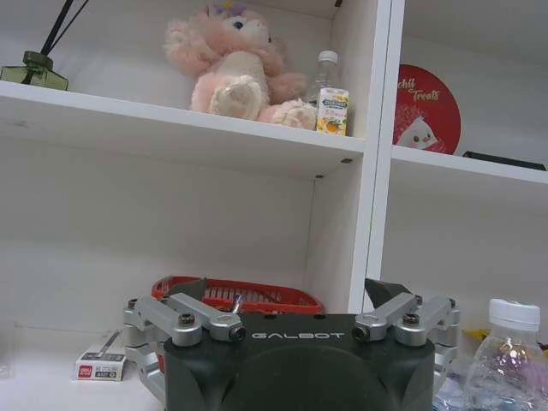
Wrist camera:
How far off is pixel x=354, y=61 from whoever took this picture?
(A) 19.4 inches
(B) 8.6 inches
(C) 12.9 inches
A
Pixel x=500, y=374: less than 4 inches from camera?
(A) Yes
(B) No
B
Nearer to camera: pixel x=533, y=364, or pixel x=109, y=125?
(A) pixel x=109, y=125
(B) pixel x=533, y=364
B
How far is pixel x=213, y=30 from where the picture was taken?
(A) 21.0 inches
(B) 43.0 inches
A
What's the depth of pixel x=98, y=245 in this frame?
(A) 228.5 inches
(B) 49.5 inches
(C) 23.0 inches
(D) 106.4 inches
C
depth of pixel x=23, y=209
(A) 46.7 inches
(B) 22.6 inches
B
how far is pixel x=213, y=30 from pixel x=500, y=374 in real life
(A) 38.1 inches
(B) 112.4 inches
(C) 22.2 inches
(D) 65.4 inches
C
